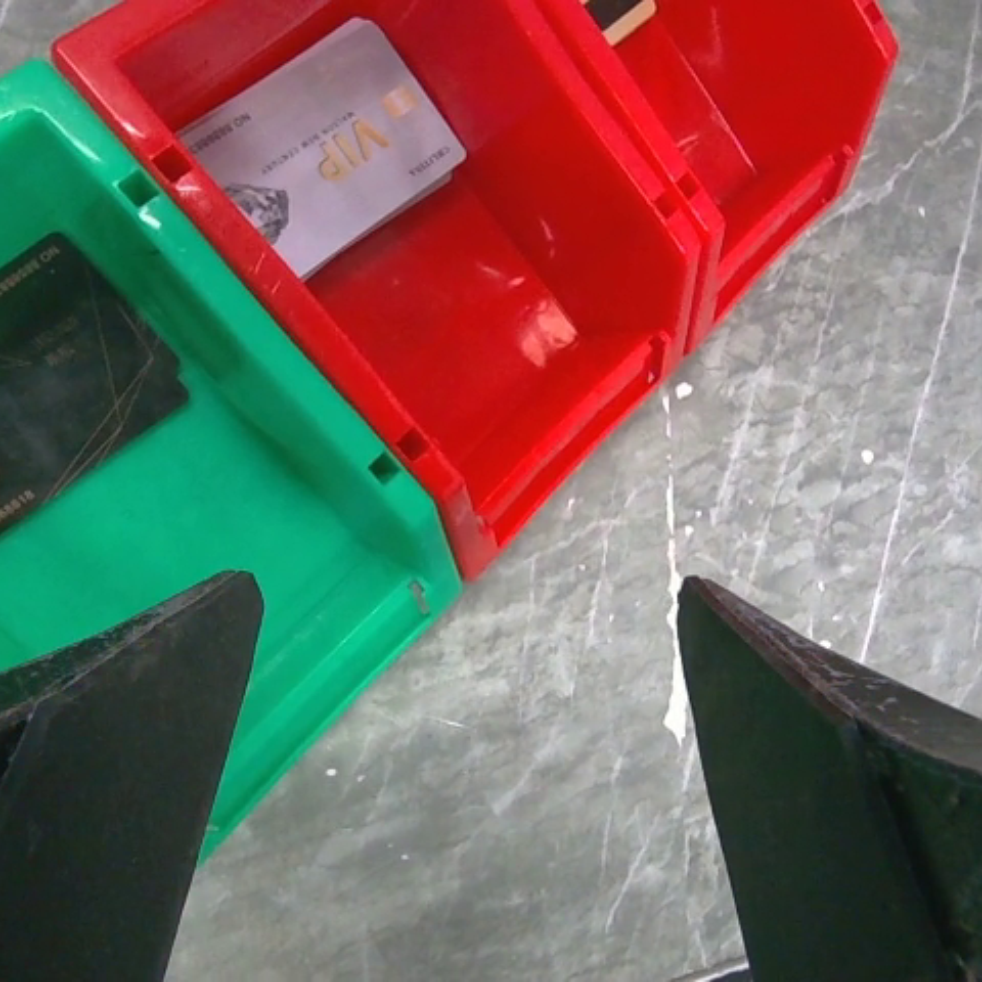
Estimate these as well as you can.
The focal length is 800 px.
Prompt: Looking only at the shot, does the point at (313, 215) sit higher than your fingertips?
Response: yes

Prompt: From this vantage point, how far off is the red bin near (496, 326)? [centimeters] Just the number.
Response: 30.7

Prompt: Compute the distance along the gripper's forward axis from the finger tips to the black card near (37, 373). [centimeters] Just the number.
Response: 10.2

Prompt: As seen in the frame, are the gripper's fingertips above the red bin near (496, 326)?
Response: no

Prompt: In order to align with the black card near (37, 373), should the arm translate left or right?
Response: left

